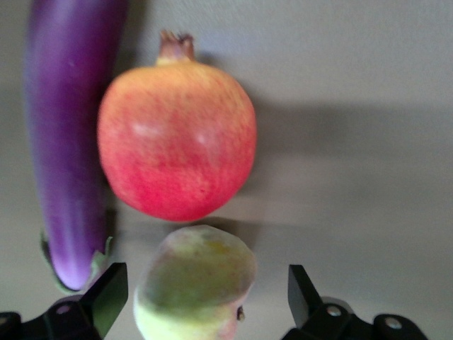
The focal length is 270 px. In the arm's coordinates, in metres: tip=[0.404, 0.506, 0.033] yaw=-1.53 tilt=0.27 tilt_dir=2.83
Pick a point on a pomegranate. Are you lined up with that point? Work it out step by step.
Pomegranate: at (177, 127)
Where the gripper would land: (210, 270)
Error right in the picture ~ -0.004 m
Error up in the picture ~ 0.093 m
Picture right, in the arm's axes = (cos(yaw), sin(yaw)) = (cos(-1.53), sin(-1.53)) = (0.041, -0.999)
Picture up, in the arm's axes = (-sin(yaw), cos(yaw)) = (0.999, 0.041)
Move = error right * picture right + error up * picture up = -0.004 * (0.041, -0.999) + 0.093 * (0.999, 0.041) = (0.093, 0.008) m
Target = tip + move = (0.404, 0.506) + (0.093, 0.008) = (0.497, 0.514) m
Length of the move = sqrt(0.093**2 + 0.008**2) = 0.093 m
Lined up (within 0.02 m)? 0.093 >= 0.02, so no
